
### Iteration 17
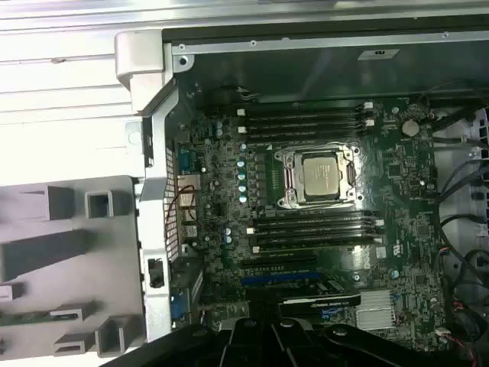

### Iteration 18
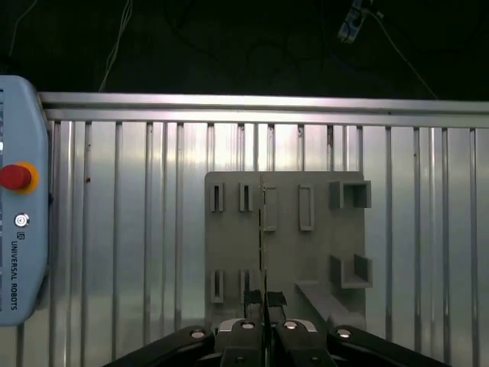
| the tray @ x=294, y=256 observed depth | 38.8 centimeters |
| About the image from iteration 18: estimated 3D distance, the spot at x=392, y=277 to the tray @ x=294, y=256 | 13.7 centimeters |
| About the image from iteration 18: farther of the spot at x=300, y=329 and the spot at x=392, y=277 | the spot at x=392, y=277 |
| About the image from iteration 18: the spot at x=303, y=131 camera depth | 40.4 centimeters |
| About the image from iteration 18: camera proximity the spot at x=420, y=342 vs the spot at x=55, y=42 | the spot at x=420, y=342 |
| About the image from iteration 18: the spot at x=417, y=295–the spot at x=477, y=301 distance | 8.2 centimeters |
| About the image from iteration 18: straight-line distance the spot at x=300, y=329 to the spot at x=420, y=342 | 39.0 centimeters |
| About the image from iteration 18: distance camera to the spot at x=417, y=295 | 40.0 centimeters |
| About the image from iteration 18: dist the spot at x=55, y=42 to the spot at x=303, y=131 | 127.1 centimeters |
